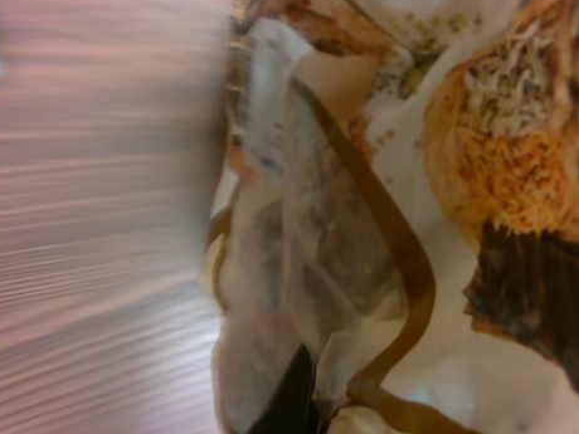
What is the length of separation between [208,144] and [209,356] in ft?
0.45

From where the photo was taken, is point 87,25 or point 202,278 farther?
point 202,278

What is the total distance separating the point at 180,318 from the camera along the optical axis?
0.26m

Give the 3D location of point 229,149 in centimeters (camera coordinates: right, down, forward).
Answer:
(-3.2, -3.8, 23.1)

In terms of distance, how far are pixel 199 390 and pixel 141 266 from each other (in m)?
0.10

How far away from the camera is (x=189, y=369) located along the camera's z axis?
270mm

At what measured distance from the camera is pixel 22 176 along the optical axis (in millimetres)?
217

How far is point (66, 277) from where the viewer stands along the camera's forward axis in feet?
0.78

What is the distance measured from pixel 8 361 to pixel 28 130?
0.13 meters

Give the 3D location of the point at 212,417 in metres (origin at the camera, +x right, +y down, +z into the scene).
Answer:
(-0.052, 0.137, 0.285)

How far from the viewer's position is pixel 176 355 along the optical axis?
0.27 meters

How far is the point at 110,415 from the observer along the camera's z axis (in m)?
0.27

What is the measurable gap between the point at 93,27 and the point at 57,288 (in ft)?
0.46

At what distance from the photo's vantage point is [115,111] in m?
0.21

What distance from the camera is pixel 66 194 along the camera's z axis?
22.3cm

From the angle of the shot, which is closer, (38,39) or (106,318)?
(38,39)
